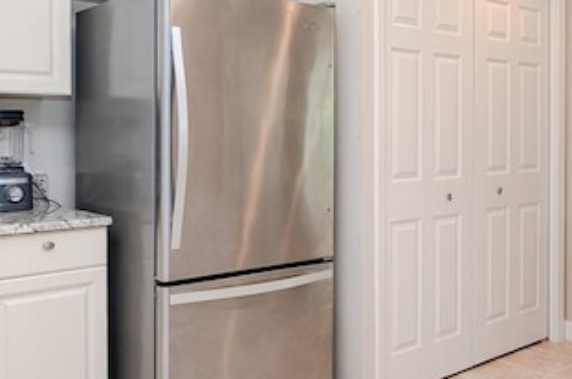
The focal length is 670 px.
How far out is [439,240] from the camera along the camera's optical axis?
324 centimetres

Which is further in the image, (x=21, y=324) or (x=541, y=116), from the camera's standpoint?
(x=541, y=116)

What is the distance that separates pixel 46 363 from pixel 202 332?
0.55 metres

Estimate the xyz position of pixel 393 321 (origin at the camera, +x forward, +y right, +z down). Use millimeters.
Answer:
(3048, 472, 580)

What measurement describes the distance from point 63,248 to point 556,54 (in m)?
2.89

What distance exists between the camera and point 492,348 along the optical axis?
3.59 meters

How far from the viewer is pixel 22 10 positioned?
2.46 metres

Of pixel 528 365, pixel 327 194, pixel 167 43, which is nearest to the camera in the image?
pixel 167 43

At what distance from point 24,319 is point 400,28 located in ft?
6.38

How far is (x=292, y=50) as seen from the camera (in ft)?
8.48

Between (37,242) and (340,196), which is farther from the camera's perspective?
(340,196)

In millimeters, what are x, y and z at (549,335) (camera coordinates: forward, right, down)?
(3971, 1498, 830)

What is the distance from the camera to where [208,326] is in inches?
96.4

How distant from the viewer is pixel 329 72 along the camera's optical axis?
2728 mm

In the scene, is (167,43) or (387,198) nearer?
(167,43)

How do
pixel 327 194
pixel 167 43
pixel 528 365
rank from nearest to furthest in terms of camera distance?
pixel 167 43, pixel 327 194, pixel 528 365

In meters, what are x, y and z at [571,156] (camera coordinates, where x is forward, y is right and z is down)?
(3.90, 1.62, -0.19)

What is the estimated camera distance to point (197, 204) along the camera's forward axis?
237 cm

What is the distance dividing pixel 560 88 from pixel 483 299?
129 cm

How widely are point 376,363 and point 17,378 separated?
1439mm

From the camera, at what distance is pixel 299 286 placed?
2697 millimetres

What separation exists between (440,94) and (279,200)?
1.07m

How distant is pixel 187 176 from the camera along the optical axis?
2328 mm
